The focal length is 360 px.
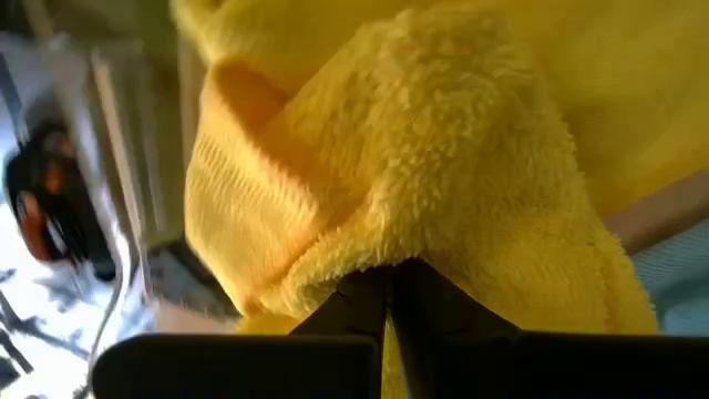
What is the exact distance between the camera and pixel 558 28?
113 mm

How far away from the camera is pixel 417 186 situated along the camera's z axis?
8.7 cm

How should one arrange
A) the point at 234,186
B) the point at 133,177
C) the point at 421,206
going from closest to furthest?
1. the point at 421,206
2. the point at 234,186
3. the point at 133,177

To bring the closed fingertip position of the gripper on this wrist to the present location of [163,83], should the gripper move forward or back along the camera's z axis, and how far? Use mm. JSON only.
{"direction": "forward", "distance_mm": 43}

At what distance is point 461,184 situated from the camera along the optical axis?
93 mm

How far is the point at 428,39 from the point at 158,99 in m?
0.127

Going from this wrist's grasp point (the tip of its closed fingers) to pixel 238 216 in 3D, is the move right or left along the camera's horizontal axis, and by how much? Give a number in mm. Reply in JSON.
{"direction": "left", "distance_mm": 48}

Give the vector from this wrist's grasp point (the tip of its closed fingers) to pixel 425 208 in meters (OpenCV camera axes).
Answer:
(0.007, -0.018, -0.022)

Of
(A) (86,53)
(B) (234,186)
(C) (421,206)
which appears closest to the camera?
(C) (421,206)

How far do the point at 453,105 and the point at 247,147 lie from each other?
0.192 ft

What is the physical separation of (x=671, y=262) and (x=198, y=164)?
183 mm

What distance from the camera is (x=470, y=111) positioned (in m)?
0.090

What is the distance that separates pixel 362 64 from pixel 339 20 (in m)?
0.033

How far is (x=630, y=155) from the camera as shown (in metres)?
0.131

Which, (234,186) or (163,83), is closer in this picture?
(234,186)

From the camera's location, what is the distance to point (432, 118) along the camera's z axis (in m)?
0.088

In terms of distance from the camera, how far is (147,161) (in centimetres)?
17.6

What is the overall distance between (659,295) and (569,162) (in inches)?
3.65

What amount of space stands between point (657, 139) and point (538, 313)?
8.0 cm

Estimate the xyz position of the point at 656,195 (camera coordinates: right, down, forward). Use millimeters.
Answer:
(118, -3, 140)

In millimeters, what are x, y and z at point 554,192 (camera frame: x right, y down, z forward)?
(59, -3, 107)

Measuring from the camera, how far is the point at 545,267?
10.4 centimetres

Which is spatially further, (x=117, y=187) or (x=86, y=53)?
(x=117, y=187)

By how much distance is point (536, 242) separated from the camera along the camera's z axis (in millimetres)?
105

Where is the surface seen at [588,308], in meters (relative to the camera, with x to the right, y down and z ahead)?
(0.070, 0.032, 0.106)

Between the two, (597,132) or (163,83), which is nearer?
(597,132)

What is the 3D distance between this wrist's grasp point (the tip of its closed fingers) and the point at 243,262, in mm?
49
